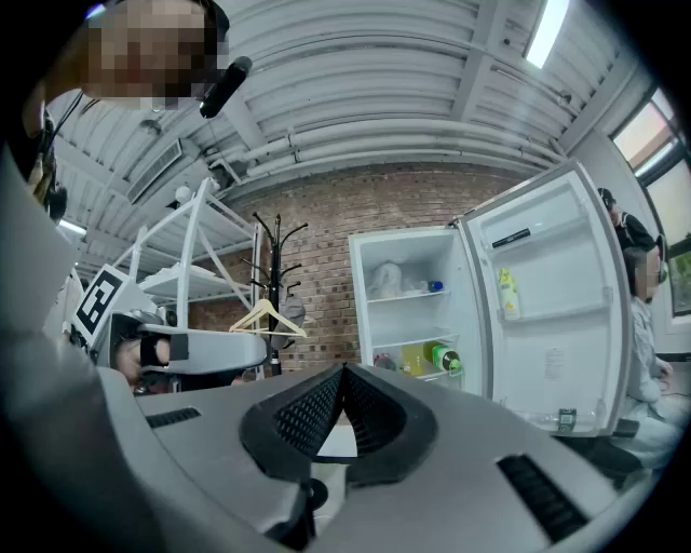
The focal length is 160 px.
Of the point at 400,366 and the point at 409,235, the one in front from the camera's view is the point at 409,235.
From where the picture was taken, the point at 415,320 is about 95.3 cm away.
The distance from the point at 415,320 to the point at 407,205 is 92.6 cm.
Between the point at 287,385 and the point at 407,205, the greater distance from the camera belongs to the point at 407,205.
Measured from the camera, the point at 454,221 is 59.3 cm away.
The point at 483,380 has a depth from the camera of 45.0 cm.
